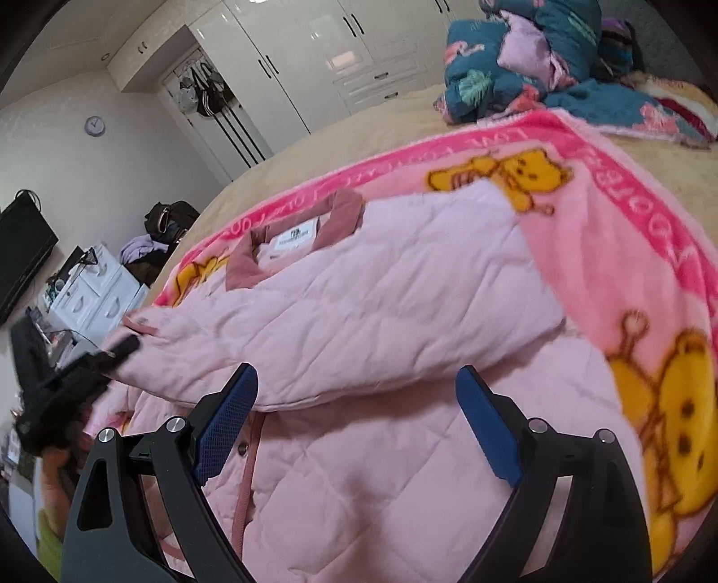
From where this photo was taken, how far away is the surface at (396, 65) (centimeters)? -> 172.5 centimeters
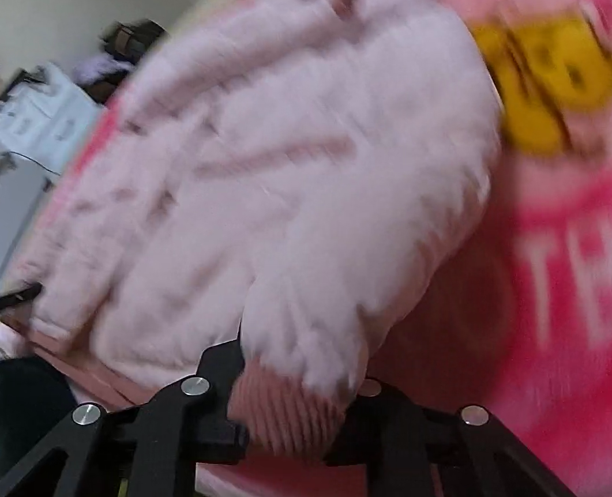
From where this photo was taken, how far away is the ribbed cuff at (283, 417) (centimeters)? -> 7.2 centimeters
